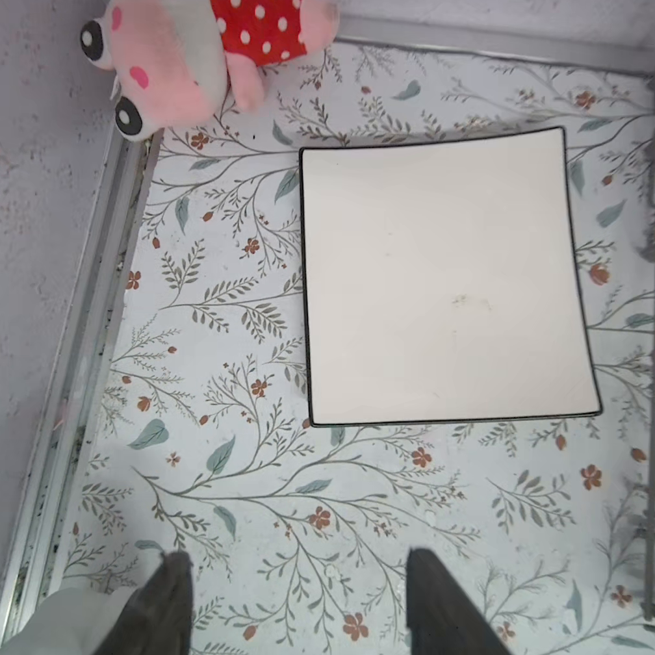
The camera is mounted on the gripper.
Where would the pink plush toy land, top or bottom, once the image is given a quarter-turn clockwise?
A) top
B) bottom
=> A
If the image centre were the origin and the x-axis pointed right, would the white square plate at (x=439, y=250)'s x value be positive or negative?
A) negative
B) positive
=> B
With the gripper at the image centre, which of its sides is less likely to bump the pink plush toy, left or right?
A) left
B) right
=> B
